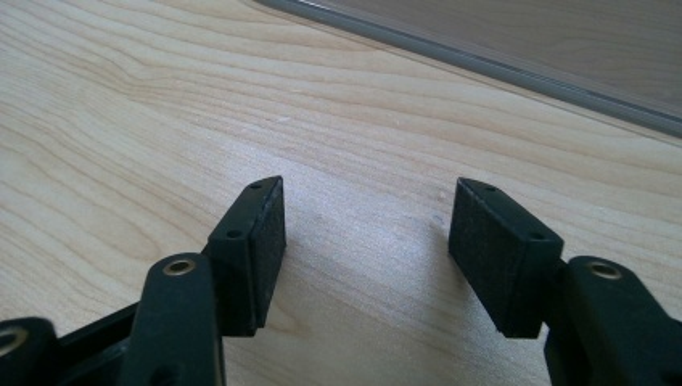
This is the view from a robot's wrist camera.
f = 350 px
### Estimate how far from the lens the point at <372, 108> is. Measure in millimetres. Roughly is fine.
Around 135 millimetres

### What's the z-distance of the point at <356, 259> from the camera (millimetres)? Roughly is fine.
Around 105 millimetres

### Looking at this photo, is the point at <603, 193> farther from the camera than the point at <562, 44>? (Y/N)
N

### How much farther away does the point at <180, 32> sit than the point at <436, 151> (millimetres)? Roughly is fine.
Around 33 millimetres

